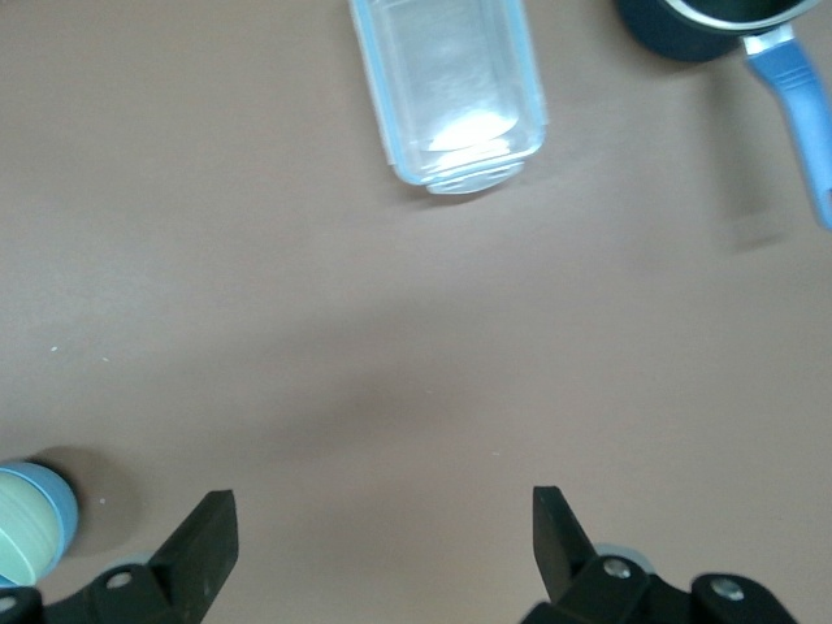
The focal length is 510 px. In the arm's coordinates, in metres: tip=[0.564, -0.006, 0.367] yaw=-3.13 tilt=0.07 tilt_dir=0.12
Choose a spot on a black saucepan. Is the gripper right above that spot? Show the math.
Black saucepan: pixel (709, 26)
Spot straight below the gripper: (431, 326)
Gap right in the image ≈ 0.226 m
Gap up in the image ≈ 0.251 m
Image right, in the arm's axes = (cos(yaw), sin(yaw)) = (cos(-3.13), sin(-3.13)) = (-1.000, -0.012)
Image up, in the arm's axes = (-sin(yaw), cos(yaw)) = (0.012, -1.000)
Move = gap right × image right + gap up × image up = 0.226 × (-1.000, -0.012) + 0.251 × (0.012, -1.000) = (-0.223, -0.254) m
Goal = tip + move = (0.564, -0.006) + (-0.223, -0.254) = (0.341, -0.260) m
Distance to move = √((-0.223)² + (-0.254)²) = 0.338 m
Lined up (within 0.02 m)? 0.338 ≥ 0.02, so no
